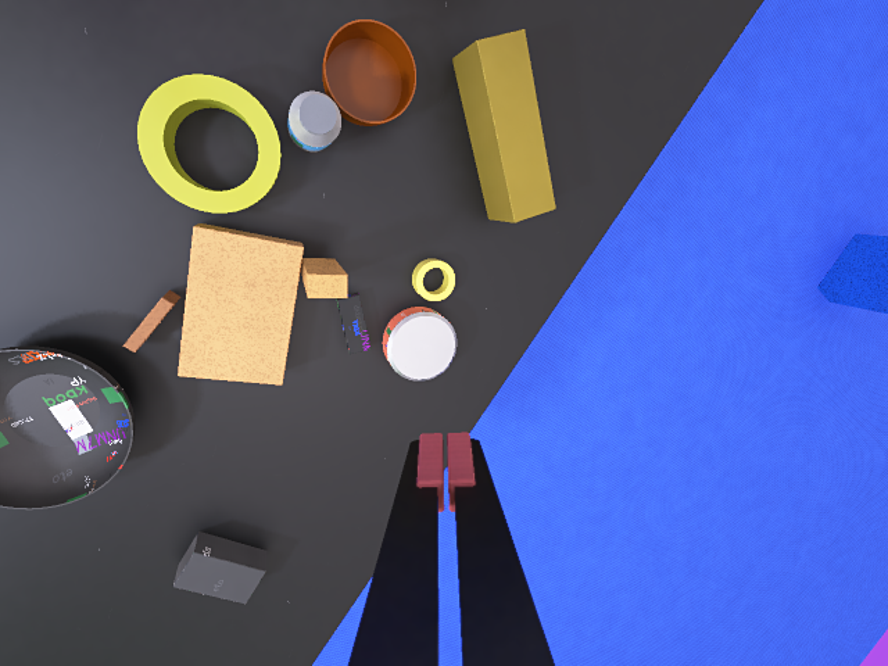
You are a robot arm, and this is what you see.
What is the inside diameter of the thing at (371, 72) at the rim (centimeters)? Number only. 8.4
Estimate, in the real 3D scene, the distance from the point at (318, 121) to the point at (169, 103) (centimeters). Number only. 12.8
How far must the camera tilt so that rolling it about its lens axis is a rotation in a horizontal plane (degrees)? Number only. 25
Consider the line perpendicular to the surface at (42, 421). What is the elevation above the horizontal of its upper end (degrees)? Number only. 90
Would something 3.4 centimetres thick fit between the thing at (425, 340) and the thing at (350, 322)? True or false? False.
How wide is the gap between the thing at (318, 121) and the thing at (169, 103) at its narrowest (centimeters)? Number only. 1.2
